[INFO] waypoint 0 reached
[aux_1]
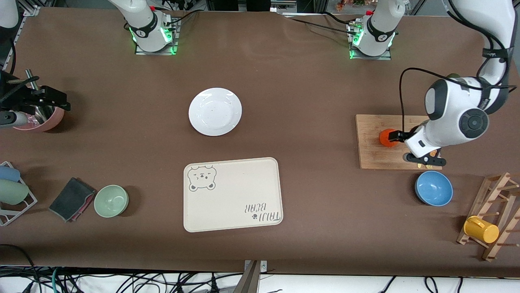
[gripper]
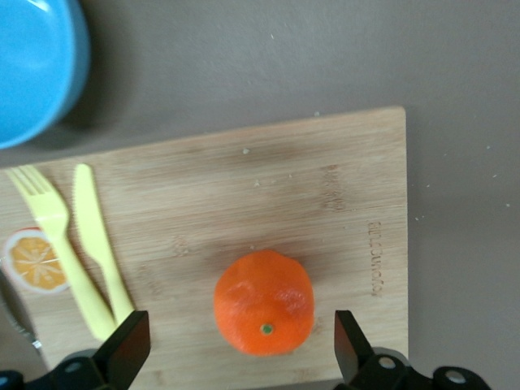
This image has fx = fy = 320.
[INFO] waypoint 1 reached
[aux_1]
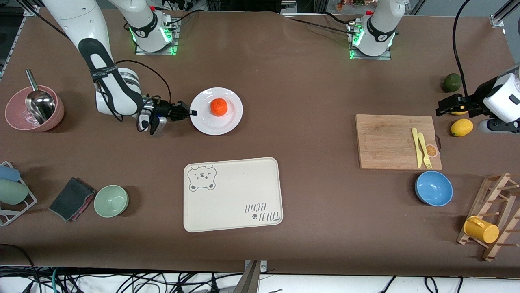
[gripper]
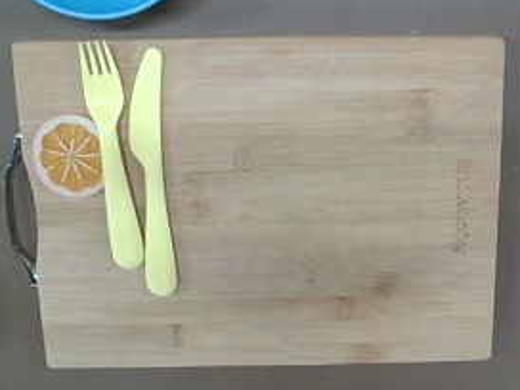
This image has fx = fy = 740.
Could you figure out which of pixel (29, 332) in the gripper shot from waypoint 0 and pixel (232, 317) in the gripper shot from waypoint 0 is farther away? That would be pixel (29, 332) in the gripper shot from waypoint 0.
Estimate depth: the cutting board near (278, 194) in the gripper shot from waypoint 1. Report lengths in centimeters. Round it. 52 cm, roughly.
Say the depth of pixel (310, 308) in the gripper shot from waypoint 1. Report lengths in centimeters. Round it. Approximately 54 cm.
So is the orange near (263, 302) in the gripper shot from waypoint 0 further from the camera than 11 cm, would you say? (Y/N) Y
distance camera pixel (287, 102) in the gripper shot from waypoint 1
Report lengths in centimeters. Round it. The camera is 50 cm from pixel (287, 102) in the gripper shot from waypoint 1.
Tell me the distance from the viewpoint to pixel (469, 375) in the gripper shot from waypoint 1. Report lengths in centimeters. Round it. About 55 cm from the camera.
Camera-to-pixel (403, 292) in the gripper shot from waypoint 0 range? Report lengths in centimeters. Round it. Maybe 26 cm.
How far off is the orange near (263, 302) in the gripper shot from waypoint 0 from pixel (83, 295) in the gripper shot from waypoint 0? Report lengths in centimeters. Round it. Somewhere around 16 cm.
